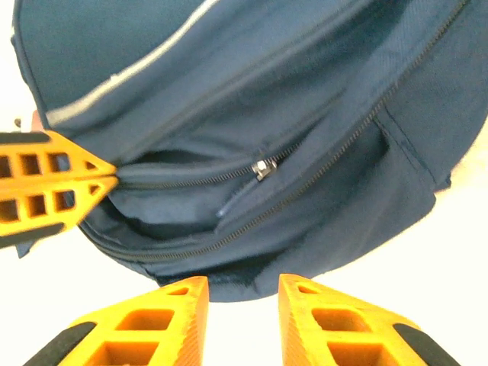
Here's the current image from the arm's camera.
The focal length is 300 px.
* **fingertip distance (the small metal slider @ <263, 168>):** 3 in
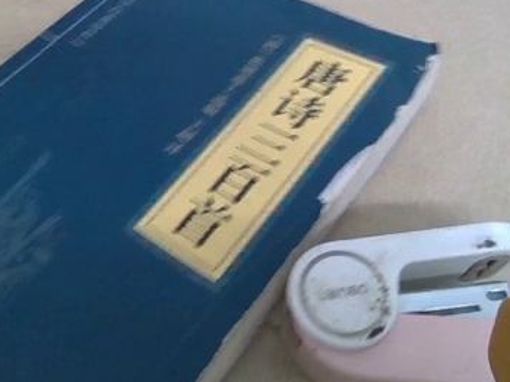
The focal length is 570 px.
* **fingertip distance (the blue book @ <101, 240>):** 3 in
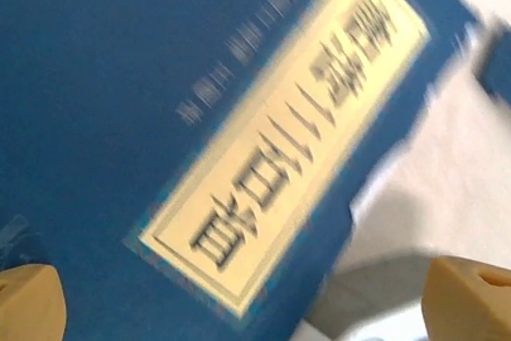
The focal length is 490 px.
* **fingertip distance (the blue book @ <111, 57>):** 2 in
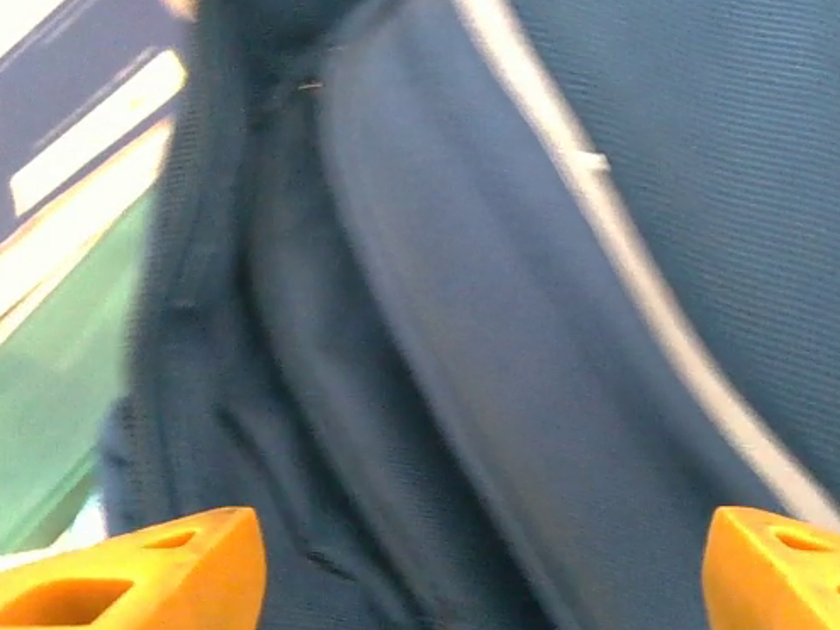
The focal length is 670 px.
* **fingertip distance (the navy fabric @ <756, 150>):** 4 in
